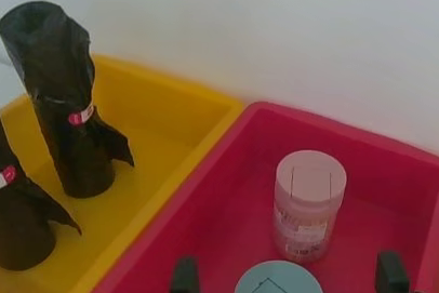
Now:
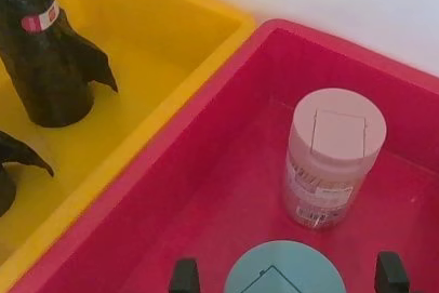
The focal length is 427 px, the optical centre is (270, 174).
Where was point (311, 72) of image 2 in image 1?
[289, 140]
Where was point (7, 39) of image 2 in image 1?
[55, 131]
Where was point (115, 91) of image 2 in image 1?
[132, 166]
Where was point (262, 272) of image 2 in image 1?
[260, 283]
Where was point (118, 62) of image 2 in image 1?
[135, 143]
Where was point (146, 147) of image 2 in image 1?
[167, 203]
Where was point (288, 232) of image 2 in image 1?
hidden
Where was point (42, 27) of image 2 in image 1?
[83, 120]
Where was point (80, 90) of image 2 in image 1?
[106, 167]
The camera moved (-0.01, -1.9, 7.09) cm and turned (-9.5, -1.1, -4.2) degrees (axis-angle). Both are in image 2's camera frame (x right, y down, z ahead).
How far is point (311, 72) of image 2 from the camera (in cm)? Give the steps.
Same point in image 1: (289, 140)
Lens distortion: small
With the camera's turn undone = (289, 140) rotated by (9.5, 1.1, 4.2) degrees = (303, 69)
Shift in x = 303 - 311 = -8 px, too small to triangulate
Depth: about 30.1 cm
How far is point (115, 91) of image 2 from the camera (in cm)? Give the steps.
Same point in image 1: (132, 166)
Lens distortion: small
With the camera's turn undone = (132, 166) rotated by (9.5, 1.1, 4.2) degrees = (142, 85)
Shift in x = 142 - 115 = 27 px
Pixels from centre = 142 - 270 = -128 px
Depth = (focal length * move right - pixels from centre * move ahead) / shift = (427 * (-0.01) - (-128) * 7.09) / 27 = (-4.27 - (-907.52)) / 27 = 903.25 / 27 = 33.5 cm
